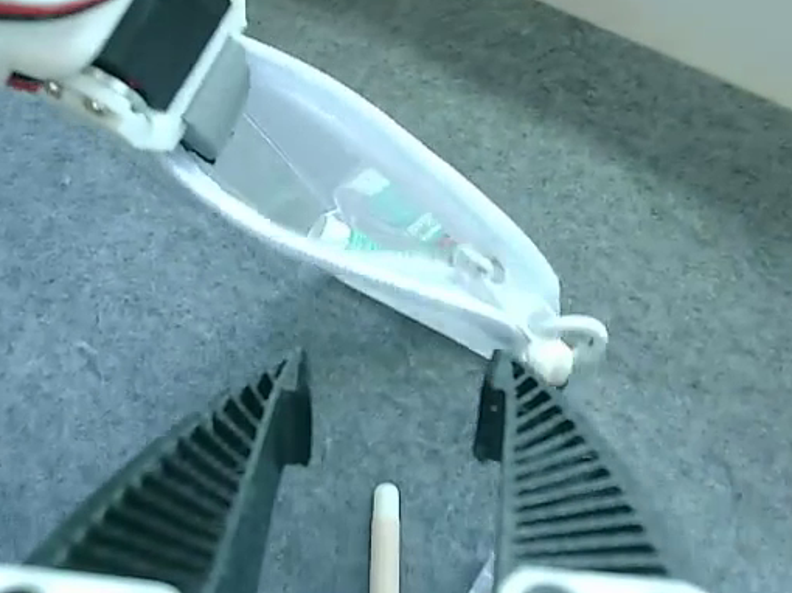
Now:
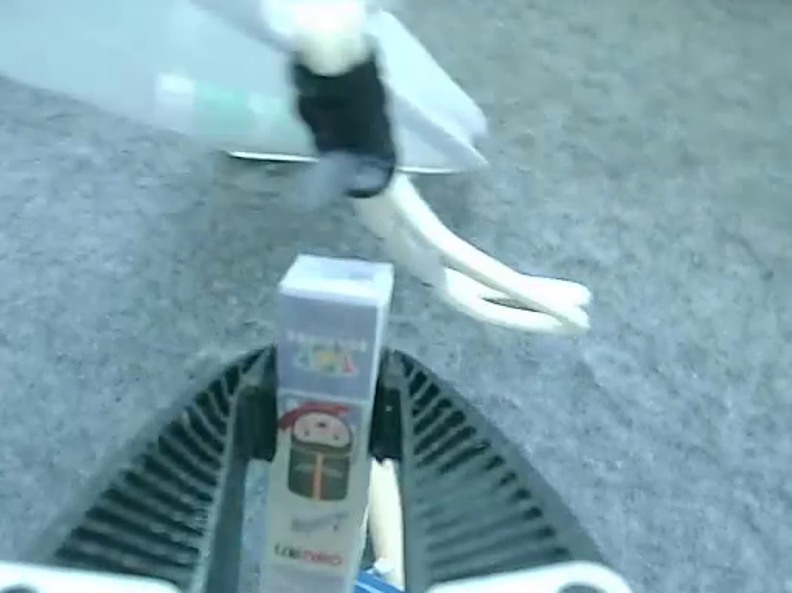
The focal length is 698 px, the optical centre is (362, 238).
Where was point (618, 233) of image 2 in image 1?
[627, 429]
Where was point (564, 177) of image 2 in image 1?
[596, 372]
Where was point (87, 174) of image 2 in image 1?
[198, 244]
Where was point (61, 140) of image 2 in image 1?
[183, 208]
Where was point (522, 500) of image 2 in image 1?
on the gripper
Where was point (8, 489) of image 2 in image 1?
[66, 496]
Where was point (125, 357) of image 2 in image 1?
[193, 412]
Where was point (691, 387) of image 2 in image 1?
hidden
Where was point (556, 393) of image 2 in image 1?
hidden
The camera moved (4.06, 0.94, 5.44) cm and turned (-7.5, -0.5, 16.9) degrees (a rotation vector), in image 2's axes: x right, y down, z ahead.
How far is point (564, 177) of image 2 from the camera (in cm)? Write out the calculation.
Match in image 1: (596, 372)
Lens distortion: small
With the camera's turn undone = (596, 372) rotated by (7.5, 0.5, -16.9) degrees = (616, 207)
Parallax in x = 616 − 564 = 52 px
Pixels from centre = 616 − 362 = 254 px
Depth = (focal length × move right − pixels from centre × move ahead) / parallax = (698 × 4.06 − 254 × 5.44) / 52 = (2833.88 − 1381.76) / 52 = 1452.12 / 52 = 27.9 cm
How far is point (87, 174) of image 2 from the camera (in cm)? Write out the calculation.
Match in image 1: (198, 244)
Lens distortion: small
With the camera's turn undone = (198, 244) rotated by (7.5, 0.5, -16.9) degrees = (199, 200)
Parallax in x = 199 − 87 = 112 px
Pixels from centre = 199 − 362 = -163 px
Depth = (focal length × move right − pixels from centre × move ahead) / parallax = (698 × 4.06 − (-163) × 5.44) / 112 = (2833.88 − (-886.72)) / 112 = 3720.6 / 112 = 33.2 cm
